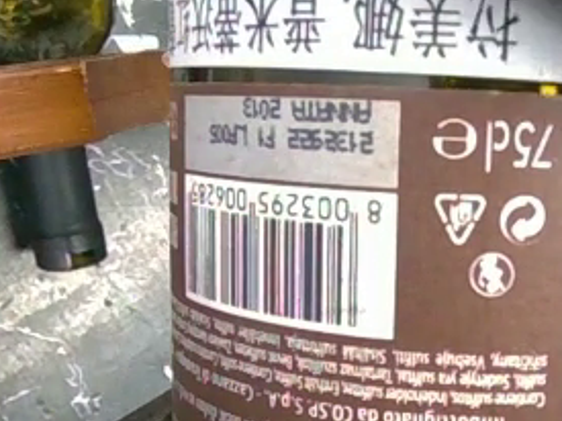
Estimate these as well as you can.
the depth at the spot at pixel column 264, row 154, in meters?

0.094 meters

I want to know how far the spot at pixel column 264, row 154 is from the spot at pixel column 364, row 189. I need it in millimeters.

11 millimeters

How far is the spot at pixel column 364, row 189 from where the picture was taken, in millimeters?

91 millimeters

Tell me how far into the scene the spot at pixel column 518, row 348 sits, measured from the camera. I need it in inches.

3.6 inches

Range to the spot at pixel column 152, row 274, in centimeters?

45.7 centimeters

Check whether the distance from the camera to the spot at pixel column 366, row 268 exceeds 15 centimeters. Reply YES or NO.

NO

